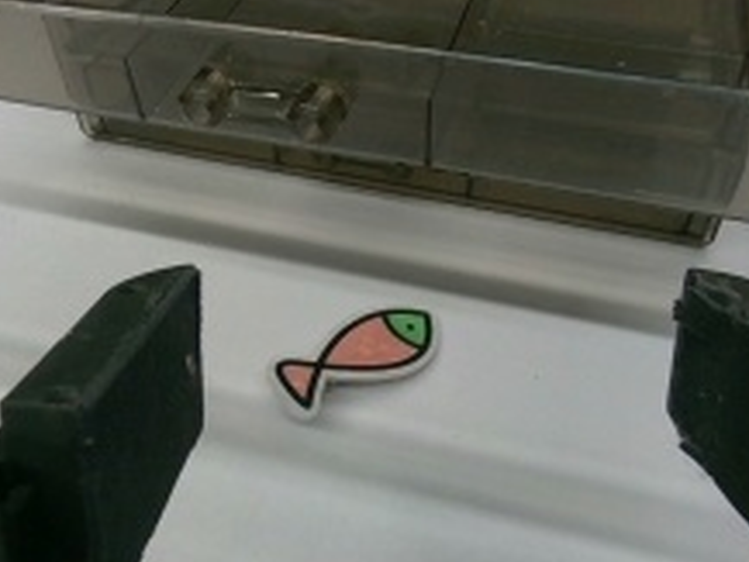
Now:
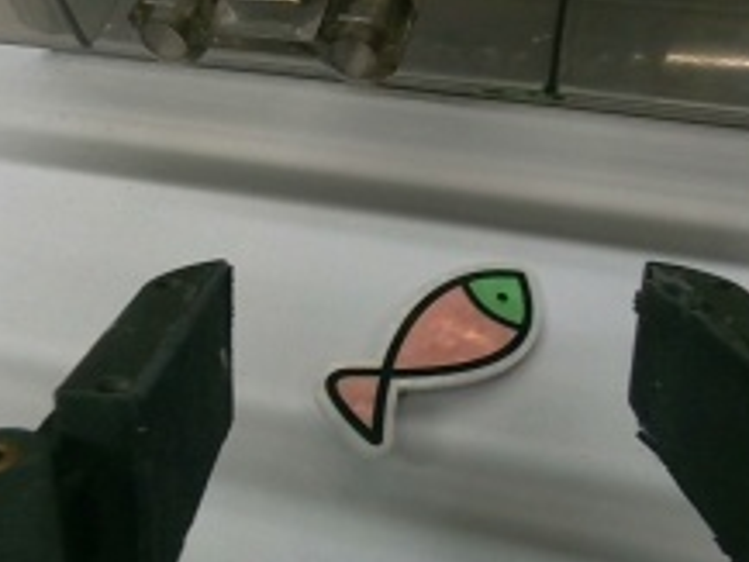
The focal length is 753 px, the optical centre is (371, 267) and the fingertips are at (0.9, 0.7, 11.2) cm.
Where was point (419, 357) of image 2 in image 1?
[345, 358]
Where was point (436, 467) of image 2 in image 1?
[354, 433]
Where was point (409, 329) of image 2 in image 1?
[339, 340]
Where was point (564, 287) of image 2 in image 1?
[457, 325]
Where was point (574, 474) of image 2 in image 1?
[454, 445]
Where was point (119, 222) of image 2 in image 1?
[133, 260]
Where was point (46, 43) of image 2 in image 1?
[110, 119]
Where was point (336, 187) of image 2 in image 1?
[298, 249]
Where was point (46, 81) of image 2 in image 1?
[87, 160]
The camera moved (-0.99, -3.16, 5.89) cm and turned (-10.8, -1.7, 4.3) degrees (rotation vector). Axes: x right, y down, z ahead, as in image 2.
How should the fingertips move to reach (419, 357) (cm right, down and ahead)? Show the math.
Match in image 1: (345, 358)
Lens distortion: small
Without the rotation = (345, 358) rotated by (10.8, 1.7, -4.3) degrees = (369, 217)
Shift in y = 217 - 357 = -140 px
Pixels from centre = 217 - 267 = -50 px
Depth = (focal length × move down - pixels from centre × move ahead) / shift = (753 × (-3.16) - (-50) × 5.89) / (-140) = (-2379.48 - (-294.5)) / (-140) = -2084.98 / (-140) = 14.9 cm
Right of the camera = (x - centre x) × depth / focal length = (419 - 371) × 14.9 / 753 = 0.9 cm
Down from the camera = (y - centre y) × depth / focal length = (357 - 267) × 14.9 / 753 = 1.8 cm
From the fingertips = (right, down, depth) - fingertips = (0.9, 1.8, 14.9) - (0.9, 0.7, 11.2) = (0.0, 1.1, 3.7) cm
Is that point where the fingertips would close? no
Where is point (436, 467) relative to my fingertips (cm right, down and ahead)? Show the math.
Match in image 1: (354, 433)
Lens distortion: small
Without the rotation = (354, 433) rotated by (10.8, 1.7, -4.3) degrees = (383, 289)
Shift in y = 289 - 467 = -178 px
Pixels from centre = 289 - 267 = 22 px
Depth = (focal length × move down - pixels from centre × move ahead) / shift = (753 × (-3.16) - 22 × 5.89) / (-178) = (-2379.48 - 129.58) / (-178) = -2509.06 / (-178) = 14.1 cm
Right of the camera = (x - centre x) × depth / focal length = (436 - 371) × 14.1 / 753 = 1.2 cm
Down from the camera = (y - centre y) × depth / focal length = (467 - 267) × 14.1 / 753 = 3.7 cm
From the fingertips = (right, down, depth) - fingertips = (1.2, 3.7, 14.1) - (0.9, 0.7, 11.2) = (0.3, 3.0, 2.9) cm
Is that point where the fingertips would close? no
